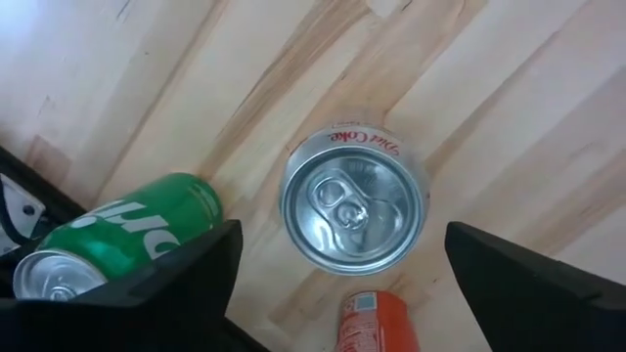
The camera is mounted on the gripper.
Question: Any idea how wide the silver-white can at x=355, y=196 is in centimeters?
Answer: About 5.8 centimetres.

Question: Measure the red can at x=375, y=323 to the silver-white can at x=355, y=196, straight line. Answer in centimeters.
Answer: About 15.3 centimetres.

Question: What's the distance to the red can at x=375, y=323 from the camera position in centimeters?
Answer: About 23.2 centimetres.

